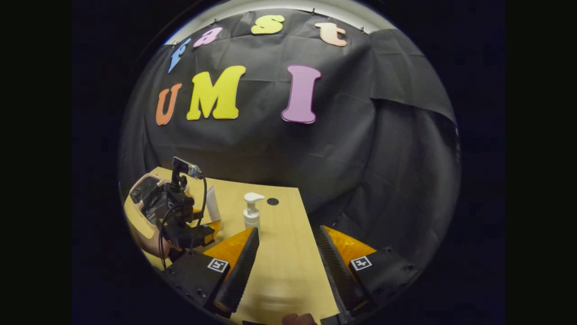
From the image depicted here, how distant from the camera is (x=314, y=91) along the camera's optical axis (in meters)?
0.611

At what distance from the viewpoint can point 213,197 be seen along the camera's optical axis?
0.413 meters

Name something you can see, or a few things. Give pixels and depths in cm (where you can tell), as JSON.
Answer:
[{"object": "tube", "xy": [212, 205], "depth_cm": 41.0}, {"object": "suitcase", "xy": [142, 189]}, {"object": "pump bottle", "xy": [251, 214], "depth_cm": 38.6}]

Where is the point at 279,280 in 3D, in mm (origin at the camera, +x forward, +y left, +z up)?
(303, 16, -316)

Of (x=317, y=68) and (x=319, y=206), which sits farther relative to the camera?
(x=319, y=206)

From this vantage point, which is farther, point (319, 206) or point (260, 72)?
point (319, 206)

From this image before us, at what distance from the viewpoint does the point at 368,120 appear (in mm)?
687

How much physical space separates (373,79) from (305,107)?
52.1 cm

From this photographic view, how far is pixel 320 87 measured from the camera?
0.599 m

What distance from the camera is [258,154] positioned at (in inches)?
30.06

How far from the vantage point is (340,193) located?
88.6 cm

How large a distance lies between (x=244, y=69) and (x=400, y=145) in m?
0.909

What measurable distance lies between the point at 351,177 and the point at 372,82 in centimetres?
68.9

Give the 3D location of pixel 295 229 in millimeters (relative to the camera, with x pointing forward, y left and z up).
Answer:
(519, -37, -221)

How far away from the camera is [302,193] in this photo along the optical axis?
0.883 metres

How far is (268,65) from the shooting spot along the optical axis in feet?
1.767

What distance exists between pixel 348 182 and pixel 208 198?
773 millimetres

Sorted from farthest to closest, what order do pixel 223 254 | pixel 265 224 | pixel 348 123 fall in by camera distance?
pixel 348 123, pixel 265 224, pixel 223 254
